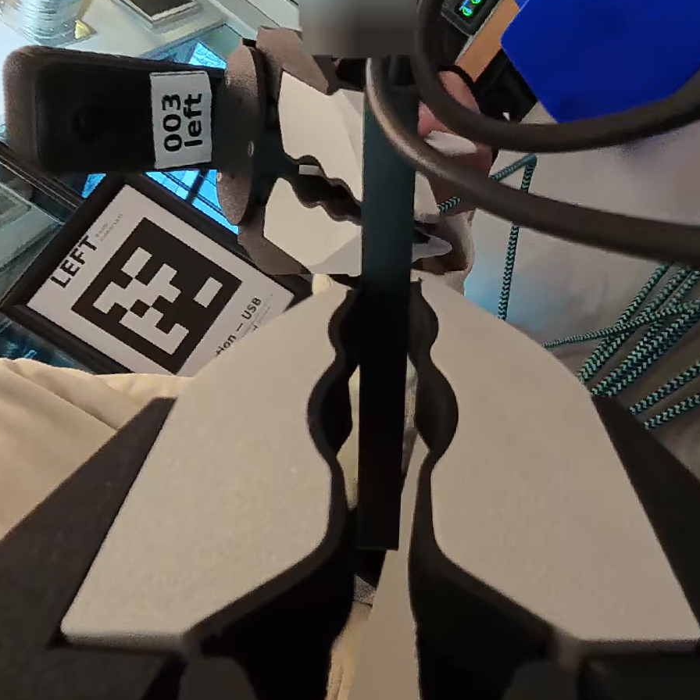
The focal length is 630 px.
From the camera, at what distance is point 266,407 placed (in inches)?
3.65

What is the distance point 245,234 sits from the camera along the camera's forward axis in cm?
27.5

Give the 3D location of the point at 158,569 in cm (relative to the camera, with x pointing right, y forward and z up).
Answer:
(-2.1, 7.1, -2.4)

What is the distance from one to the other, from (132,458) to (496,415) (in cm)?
5.0

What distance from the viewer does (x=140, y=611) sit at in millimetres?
67

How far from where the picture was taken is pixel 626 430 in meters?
0.087

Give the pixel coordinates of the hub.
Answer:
[380,401]

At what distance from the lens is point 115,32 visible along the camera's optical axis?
4.213 metres

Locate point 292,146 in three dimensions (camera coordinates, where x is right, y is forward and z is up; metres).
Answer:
(-0.020, 0.226, 0.073)

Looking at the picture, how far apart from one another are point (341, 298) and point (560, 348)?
0.668ft

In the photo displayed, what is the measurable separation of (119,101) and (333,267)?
0.379 feet

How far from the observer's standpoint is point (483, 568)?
0.069 metres

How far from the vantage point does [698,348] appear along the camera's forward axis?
0.674 feet

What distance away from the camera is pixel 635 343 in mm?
239
